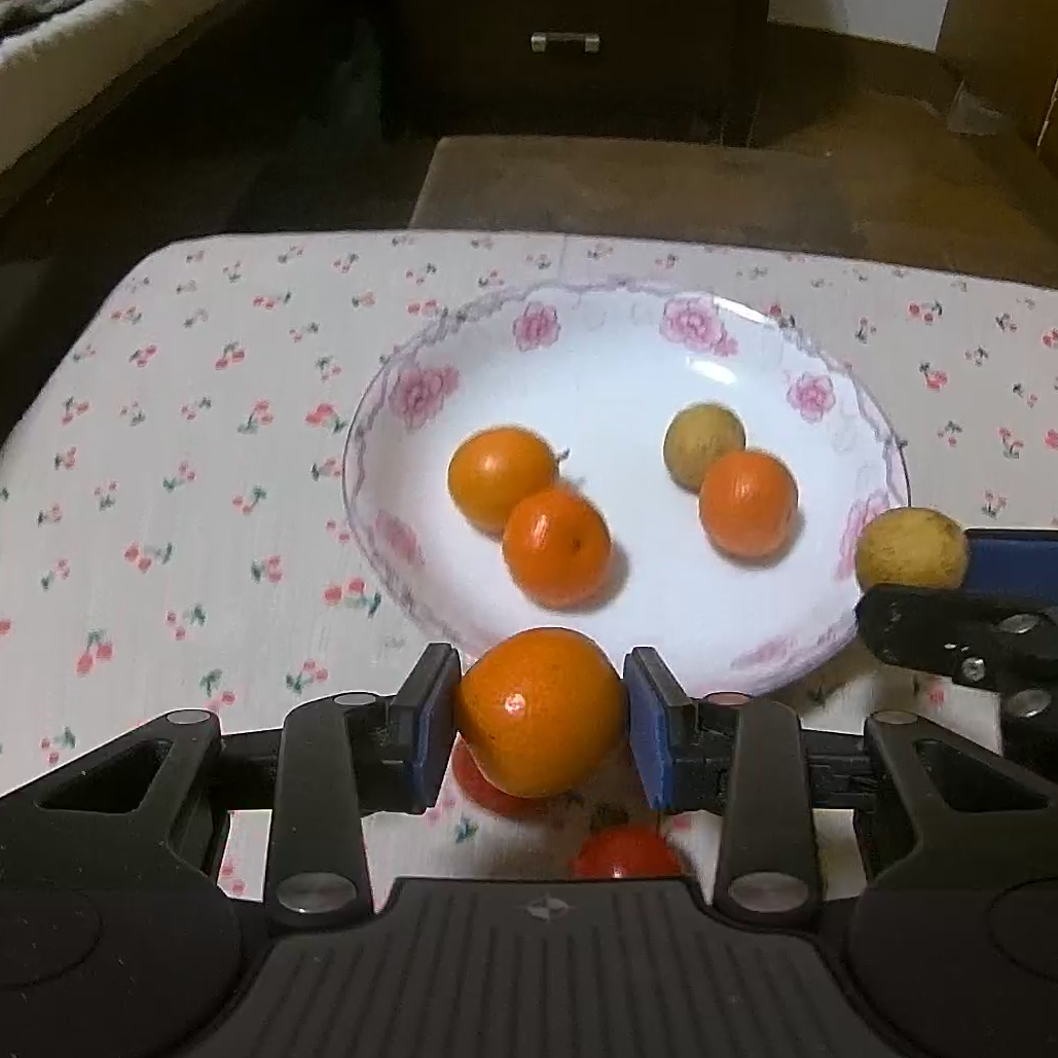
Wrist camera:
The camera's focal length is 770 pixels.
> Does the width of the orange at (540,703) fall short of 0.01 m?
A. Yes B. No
B
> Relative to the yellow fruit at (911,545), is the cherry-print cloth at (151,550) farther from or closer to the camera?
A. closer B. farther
B
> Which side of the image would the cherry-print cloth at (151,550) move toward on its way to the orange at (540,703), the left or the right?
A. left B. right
B
